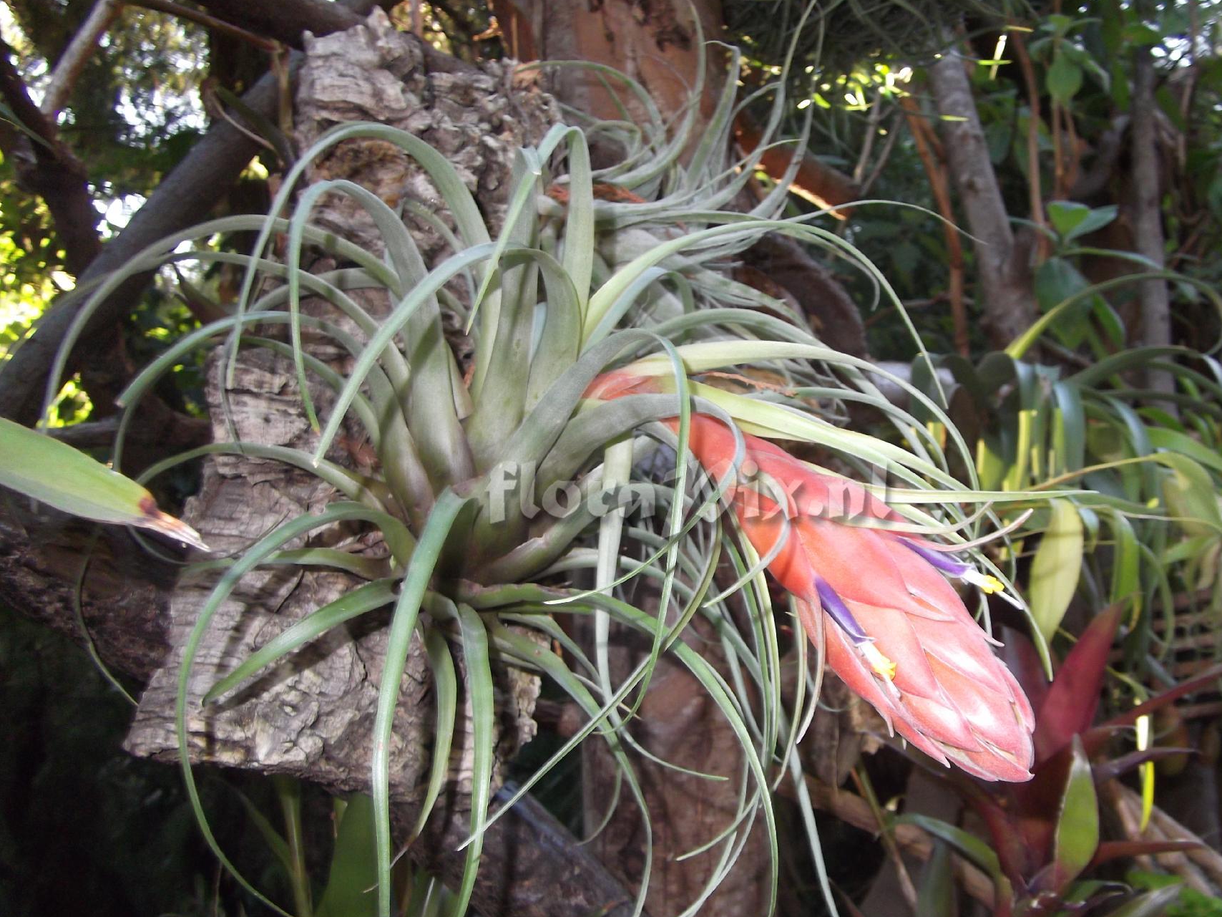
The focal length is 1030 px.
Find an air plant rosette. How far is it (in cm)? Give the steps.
Location: (543, 427)
Edge pixels: (92, 305), (1022, 699)
Span in the image = √((1022 - 92)² + (699 - 305)²) = 1010 px
Actual span ≈ 35.7 cm
Distance = focal length × actual span / span in the image = 1030 × 35.7 / 1010 = 36.4 cm
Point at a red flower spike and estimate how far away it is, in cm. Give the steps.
Location: (872, 600)
Edge pixels: (614, 372), (1027, 776)
Span in the image = √((1027 - 614)² + (776 - 372)²) = 578 px
Actual span ≈ 17.5 cm
Distance = focal length × actual span / span in the image = 1030 × 17.5 / 578 = 31.2 cm
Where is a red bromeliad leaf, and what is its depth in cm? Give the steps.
Location: (1075, 687)
Edge pixels: (1039, 762), (1115, 603)
Span in the image = √((1115 - 1039)² + (762 - 603)²) = 176 px
Actual span ≈ 9.5 cm
Distance = focal length × actual span / span in the image = 1030 × 9.5 / 176 = 55.6 cm
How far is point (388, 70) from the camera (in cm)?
44.9
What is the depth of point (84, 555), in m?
0.38
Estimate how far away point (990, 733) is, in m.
0.30
